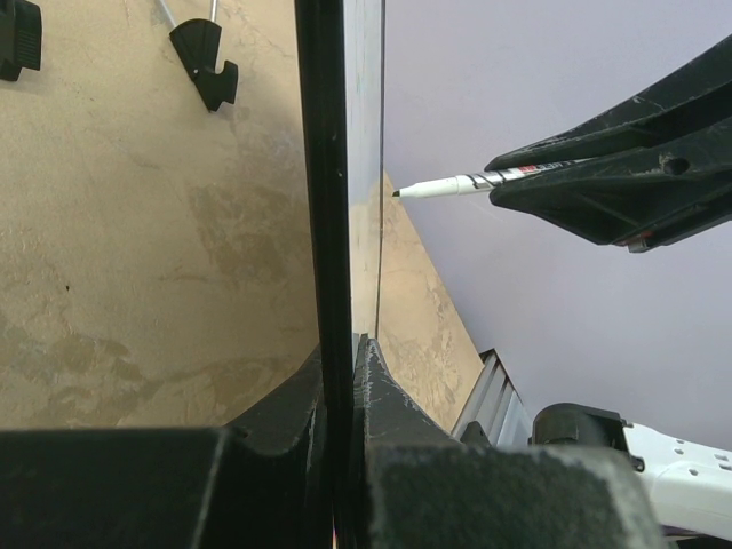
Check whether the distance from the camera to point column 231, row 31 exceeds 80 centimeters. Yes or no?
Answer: No
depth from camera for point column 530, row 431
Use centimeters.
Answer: Point column 530, row 431 is at a depth of 65.1 centimeters.
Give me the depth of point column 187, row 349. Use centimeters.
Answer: From the lens, point column 187, row 349 is about 25.1 centimeters away.
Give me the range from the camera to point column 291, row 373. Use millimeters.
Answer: The camera sees point column 291, row 373 at a depth of 312 millimeters.
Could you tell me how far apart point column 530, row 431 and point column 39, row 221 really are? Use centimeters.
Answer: distance from point column 530, row 431 to point column 39, row 221 is roughly 64.0 centimeters
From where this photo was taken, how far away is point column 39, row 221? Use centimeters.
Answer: The estimated depth of point column 39, row 221 from the camera is 21.3 centimeters.
